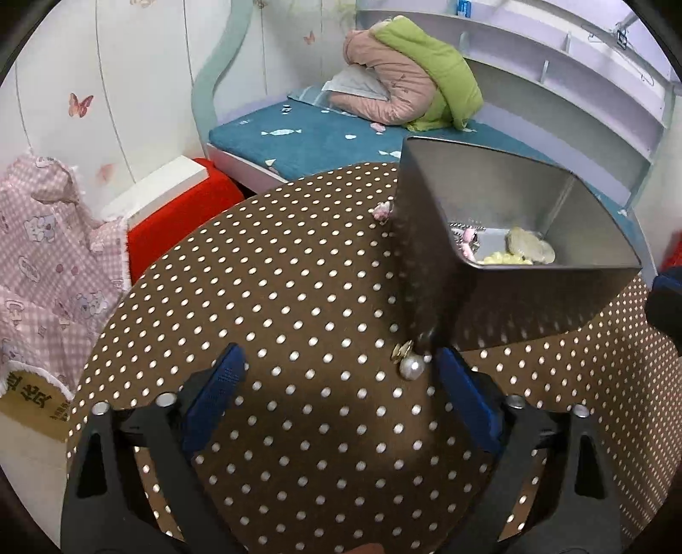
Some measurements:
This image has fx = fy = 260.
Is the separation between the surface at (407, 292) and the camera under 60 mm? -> No.
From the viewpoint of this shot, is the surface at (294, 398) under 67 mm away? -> No.
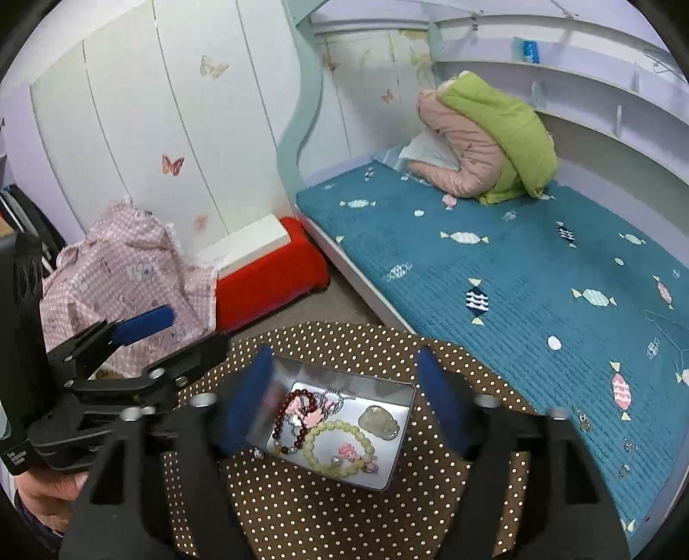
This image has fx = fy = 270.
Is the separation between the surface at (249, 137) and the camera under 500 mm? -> No.
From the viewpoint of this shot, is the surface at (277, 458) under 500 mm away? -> Yes.
